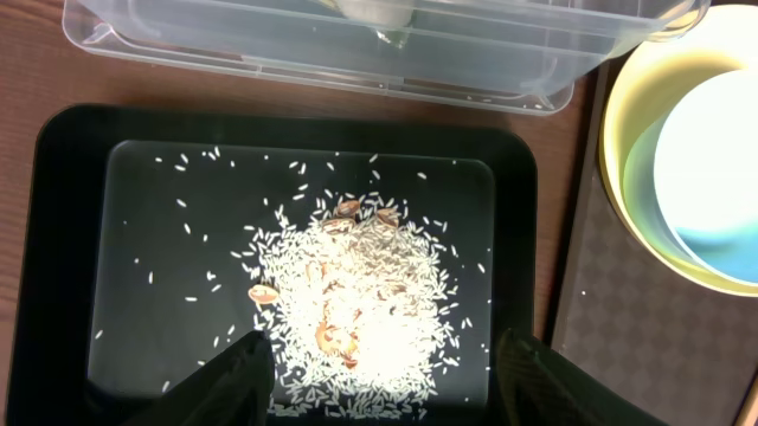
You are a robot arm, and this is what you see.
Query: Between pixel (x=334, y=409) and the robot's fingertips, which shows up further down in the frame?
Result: pixel (x=334, y=409)
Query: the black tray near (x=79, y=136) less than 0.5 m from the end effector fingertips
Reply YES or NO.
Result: YES
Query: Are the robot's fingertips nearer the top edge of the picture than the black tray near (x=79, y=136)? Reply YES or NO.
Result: NO
